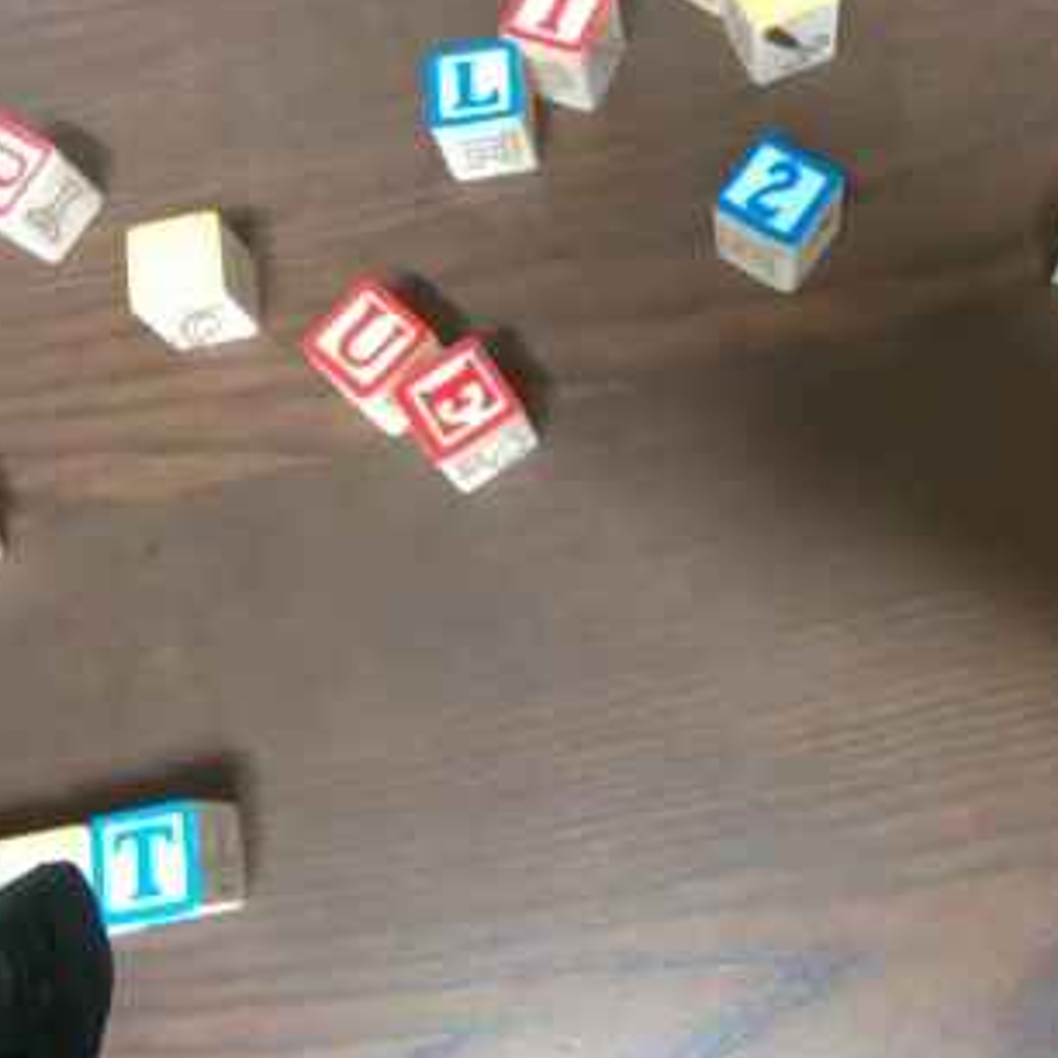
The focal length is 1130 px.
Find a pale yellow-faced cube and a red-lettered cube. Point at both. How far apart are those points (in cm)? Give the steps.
Pale yellow-faced cube: pixel (191, 271), depth ≈ 35.0 cm
Red-lettered cube: pixel (461, 406), depth ≈ 33.0 cm
Gap in the image plane ≈ 9.9 cm
Depth gap = 35.0 - 33.0 = 2.0 cm
Straight-line distance = sqrt(gap in the image plane^2 + depth gap^2) = sqrt(9.9^2 + 2.0^2) = 10.1 cm
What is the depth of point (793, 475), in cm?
34.7
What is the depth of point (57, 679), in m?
0.35
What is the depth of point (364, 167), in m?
0.39
